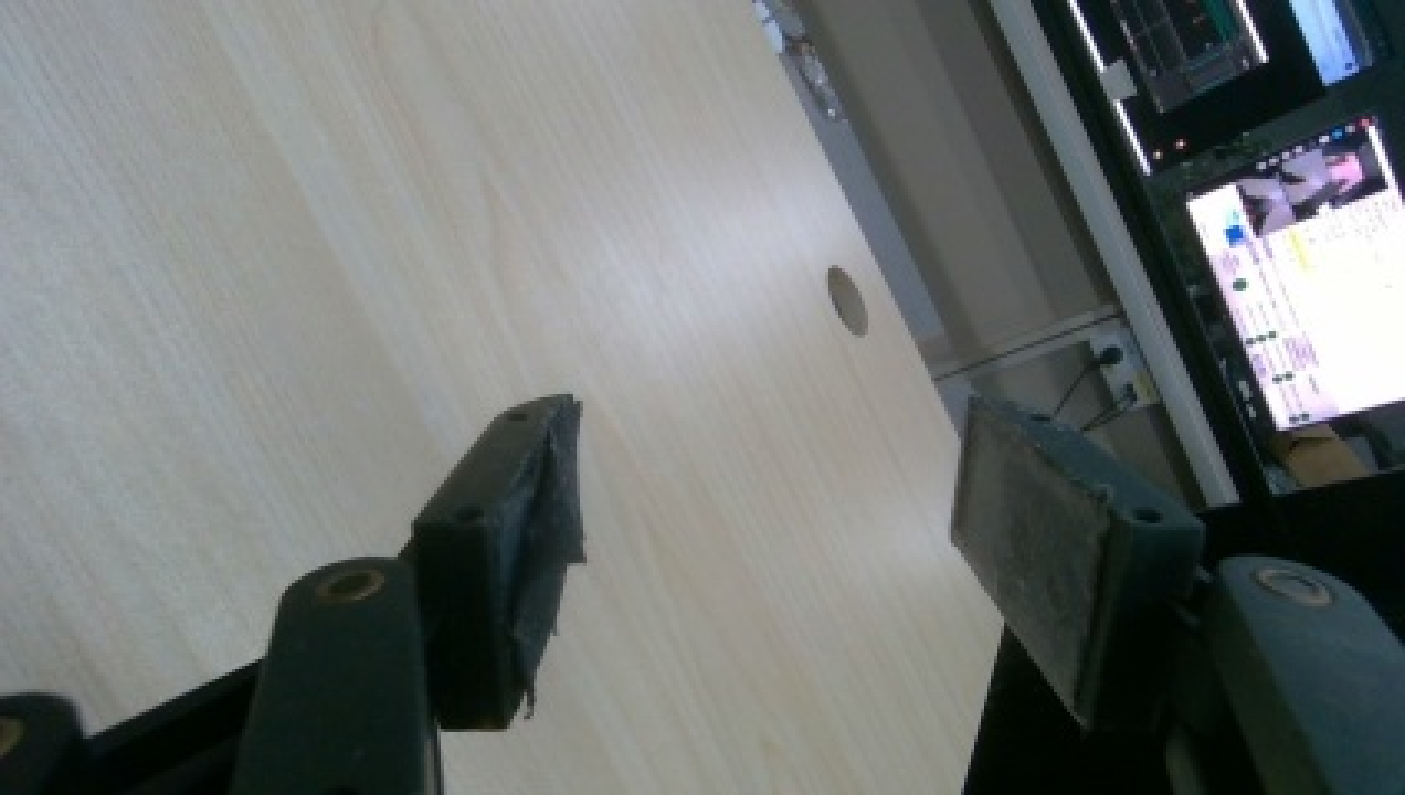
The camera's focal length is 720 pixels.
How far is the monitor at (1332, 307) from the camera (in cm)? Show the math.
True span ≈ 46.4 cm
Edge pixels: (1278, 153), (1368, 406)
Span in pixels = √((1368 - 1278)² + (406 - 153)²) = 269 px
Distance = focal length · true span / span in pixels = 720 · 46.4 / 269 = 124.2 cm
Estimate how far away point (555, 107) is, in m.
0.304
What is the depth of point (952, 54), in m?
1.699
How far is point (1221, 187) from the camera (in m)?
1.289
